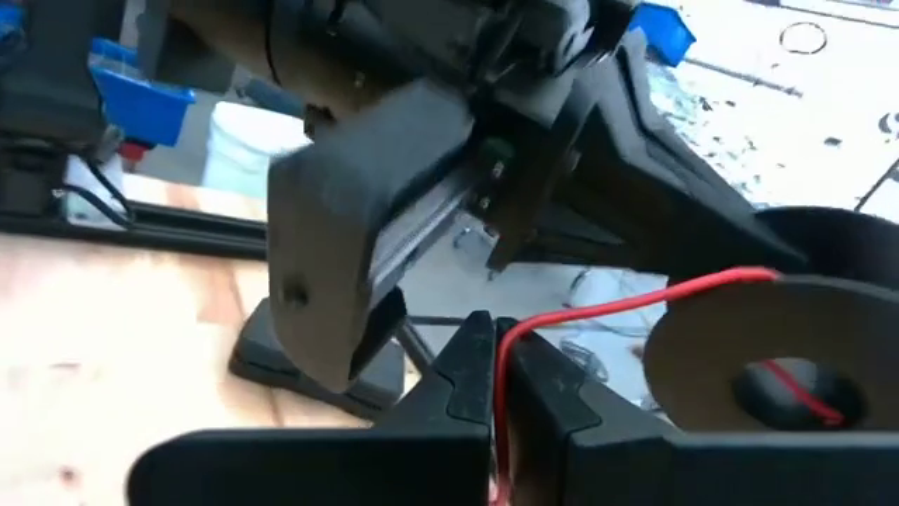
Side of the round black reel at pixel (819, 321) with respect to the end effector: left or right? Right!
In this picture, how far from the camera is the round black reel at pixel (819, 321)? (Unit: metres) The depth is 0.097 m.
